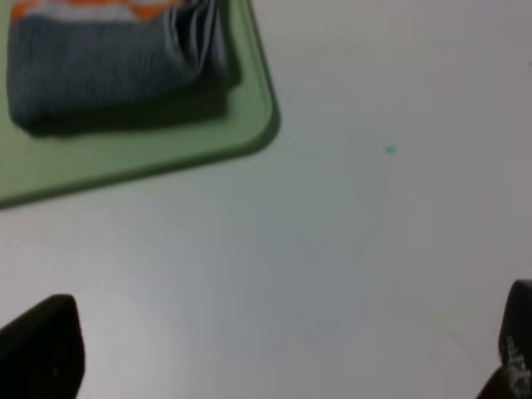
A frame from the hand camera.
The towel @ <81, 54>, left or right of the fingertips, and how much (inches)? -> 5.2in to the left.
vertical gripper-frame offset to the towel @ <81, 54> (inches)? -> 1.2in up.
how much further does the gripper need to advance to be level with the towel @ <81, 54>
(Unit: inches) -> 10.4in.
